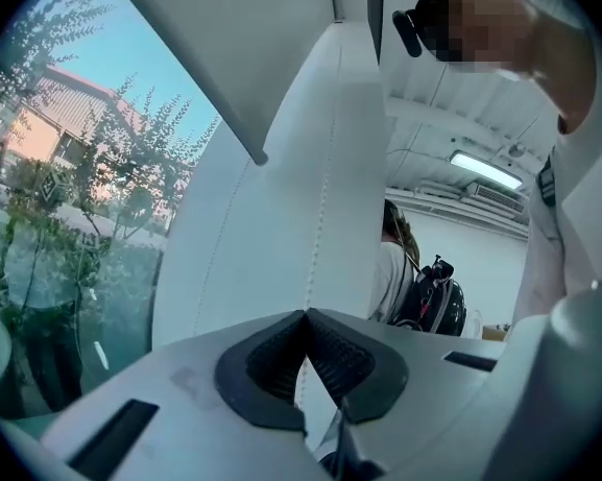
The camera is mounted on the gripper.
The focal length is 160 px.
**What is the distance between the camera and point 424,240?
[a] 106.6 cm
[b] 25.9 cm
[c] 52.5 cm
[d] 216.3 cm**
[d] 216.3 cm

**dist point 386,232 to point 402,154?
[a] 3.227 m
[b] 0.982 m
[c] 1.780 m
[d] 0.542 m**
[c] 1.780 m

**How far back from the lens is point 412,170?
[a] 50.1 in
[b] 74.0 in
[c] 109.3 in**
[b] 74.0 in

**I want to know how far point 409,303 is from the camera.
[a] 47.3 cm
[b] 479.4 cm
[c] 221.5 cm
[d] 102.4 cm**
[a] 47.3 cm

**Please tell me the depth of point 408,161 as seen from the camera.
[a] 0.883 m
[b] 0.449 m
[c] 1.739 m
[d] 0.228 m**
[c] 1.739 m

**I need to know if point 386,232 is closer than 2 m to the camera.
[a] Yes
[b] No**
[a] Yes

